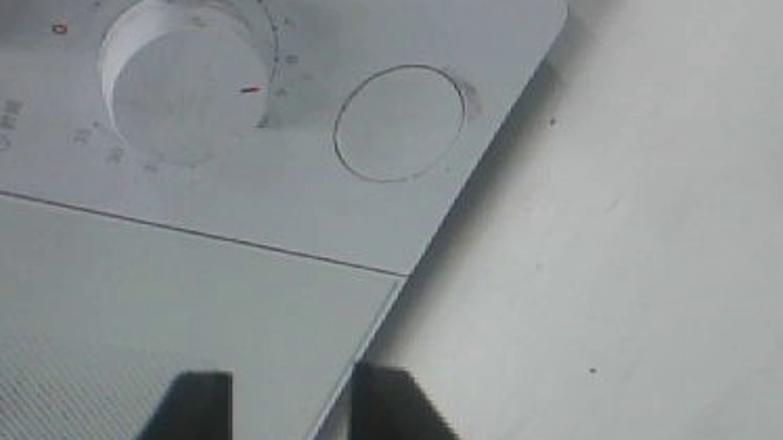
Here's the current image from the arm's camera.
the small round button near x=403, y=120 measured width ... 0.035m
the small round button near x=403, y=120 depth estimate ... 0.274m
